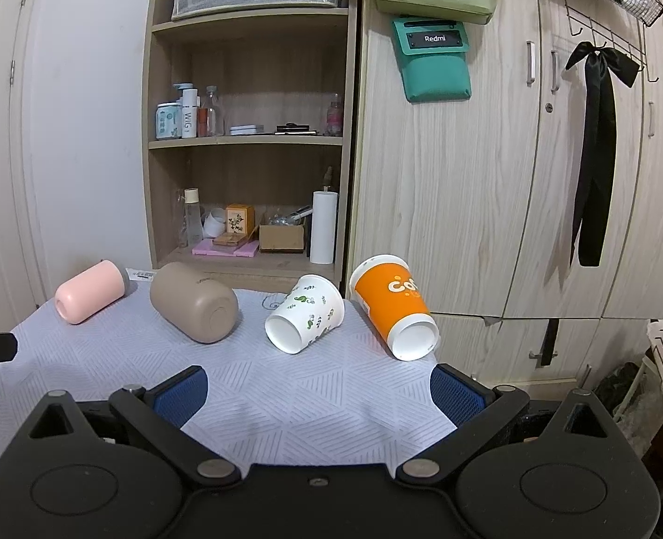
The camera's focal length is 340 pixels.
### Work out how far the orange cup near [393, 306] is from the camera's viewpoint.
15.6 inches.

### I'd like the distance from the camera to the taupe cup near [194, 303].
14.2 inches.

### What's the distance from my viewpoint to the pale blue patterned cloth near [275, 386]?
13.1 inches.

